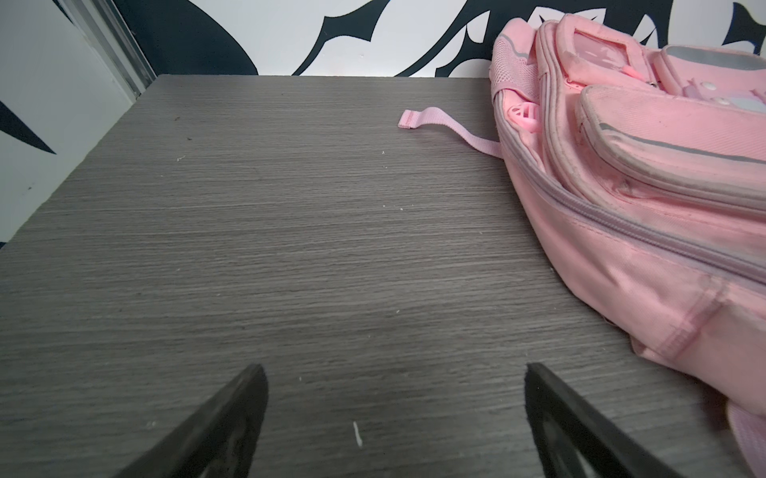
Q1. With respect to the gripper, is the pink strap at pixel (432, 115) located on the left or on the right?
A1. right

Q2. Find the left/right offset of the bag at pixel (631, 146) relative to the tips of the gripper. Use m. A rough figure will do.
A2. right 0.16

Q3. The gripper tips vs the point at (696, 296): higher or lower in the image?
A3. lower

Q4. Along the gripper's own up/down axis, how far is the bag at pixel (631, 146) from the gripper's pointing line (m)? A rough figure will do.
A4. up 0.06

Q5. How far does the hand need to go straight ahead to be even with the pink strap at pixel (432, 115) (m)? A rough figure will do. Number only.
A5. 0.26

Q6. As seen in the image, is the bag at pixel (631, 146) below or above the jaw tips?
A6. above

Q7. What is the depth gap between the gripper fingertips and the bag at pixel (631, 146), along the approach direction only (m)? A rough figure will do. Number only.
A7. 0.11

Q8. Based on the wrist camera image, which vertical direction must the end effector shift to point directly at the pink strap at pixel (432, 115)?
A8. up

